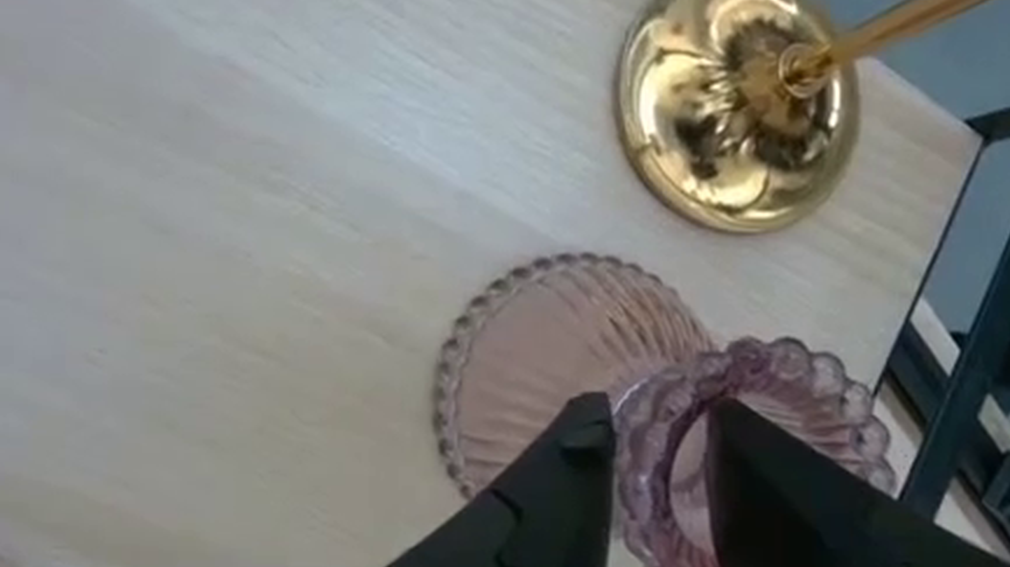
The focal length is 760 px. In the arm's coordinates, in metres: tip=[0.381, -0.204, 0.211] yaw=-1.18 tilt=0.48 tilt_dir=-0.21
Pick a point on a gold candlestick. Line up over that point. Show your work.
Gold candlestick: at (735, 61)
Where the gripper would land: (658, 422)
Error right in the image ≈ 0.042 m
Error up in the image ≈ 0.076 m
Image right, in the arm's axes = (cos(yaw), sin(yaw)) = (cos(-1.18), sin(-1.18)) = (0.381, -0.925)
Image up, in the arm's axes = (-sin(yaw), cos(yaw)) = (0.925, 0.381)
Move = error right × image right + error up × image up = 0.042 × (0.381, -0.925) + 0.076 × (0.925, 0.381) = (0.086, -0.010) m
Target = tip + move = (0.381, -0.204) + (0.086, -0.010) = (0.467, -0.214) m
Length of the move = √(0.086² + (-0.010)²) = 0.087 m
Lined up to begin with (within 0.02 m)? 0.087 ≥ 0.02, so no
